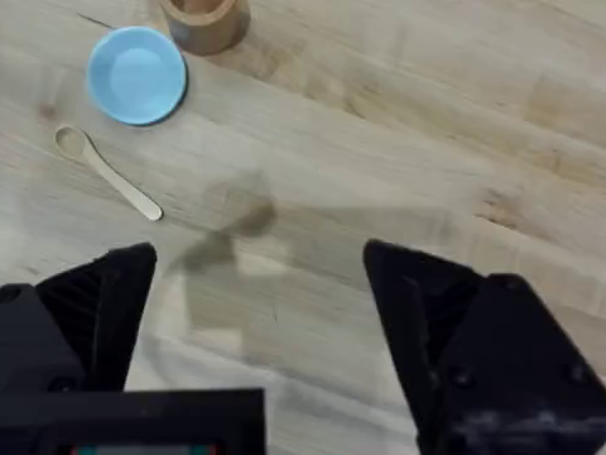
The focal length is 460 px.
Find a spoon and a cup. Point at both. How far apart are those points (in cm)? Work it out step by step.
Spoon: pixel (107, 173), depth ≈ 38.0 cm
Cup: pixel (206, 22), depth ≈ 32.8 cm
Difference in the image plane ≈ 13.4 cm
Depth difference = 38.0 - 32.8 = 5.2 cm
Distance = √(difference in the image plane² + depth difference²) = √(13.4² + 5.2²) = 14.4 cm
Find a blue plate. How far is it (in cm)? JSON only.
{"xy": [138, 73], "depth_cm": 38.1}
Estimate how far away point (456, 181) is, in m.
0.394
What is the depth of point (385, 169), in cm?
39.1
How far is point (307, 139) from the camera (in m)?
0.389
